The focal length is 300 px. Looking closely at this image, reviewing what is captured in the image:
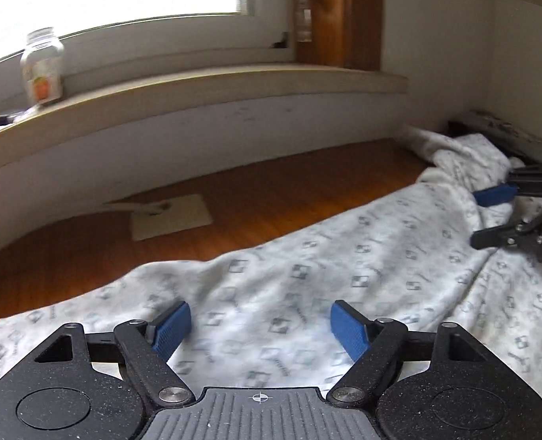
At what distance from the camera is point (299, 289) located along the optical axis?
170 mm

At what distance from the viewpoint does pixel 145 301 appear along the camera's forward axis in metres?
0.155

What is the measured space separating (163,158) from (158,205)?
0.053m

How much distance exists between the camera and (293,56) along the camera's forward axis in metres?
0.400

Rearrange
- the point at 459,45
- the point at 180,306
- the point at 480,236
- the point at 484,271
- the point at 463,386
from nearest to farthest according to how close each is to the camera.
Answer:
the point at 463,386 → the point at 180,306 → the point at 484,271 → the point at 480,236 → the point at 459,45

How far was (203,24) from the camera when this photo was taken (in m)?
0.316

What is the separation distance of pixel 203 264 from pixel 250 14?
1.186ft

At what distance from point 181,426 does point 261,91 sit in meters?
0.275

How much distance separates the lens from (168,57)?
0.316m

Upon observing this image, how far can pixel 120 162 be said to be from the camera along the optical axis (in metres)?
0.260

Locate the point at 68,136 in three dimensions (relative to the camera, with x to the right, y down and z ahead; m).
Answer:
(-0.157, -0.068, 0.188)

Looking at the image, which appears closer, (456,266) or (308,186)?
(456,266)

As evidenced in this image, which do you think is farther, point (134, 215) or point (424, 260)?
point (134, 215)

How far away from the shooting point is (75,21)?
244 mm

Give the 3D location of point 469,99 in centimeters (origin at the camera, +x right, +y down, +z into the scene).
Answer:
(49.5, -30.7, 57.7)

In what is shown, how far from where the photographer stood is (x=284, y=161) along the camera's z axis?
0.354 meters

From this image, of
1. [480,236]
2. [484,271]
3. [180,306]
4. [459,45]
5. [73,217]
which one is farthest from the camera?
[459,45]

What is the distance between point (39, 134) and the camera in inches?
6.72

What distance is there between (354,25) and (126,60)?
11.21 inches

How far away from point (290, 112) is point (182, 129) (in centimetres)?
13.3

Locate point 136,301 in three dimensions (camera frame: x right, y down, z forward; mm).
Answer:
(-77, 46, 154)

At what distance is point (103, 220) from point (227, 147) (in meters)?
0.154

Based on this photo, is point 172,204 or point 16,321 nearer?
point 16,321
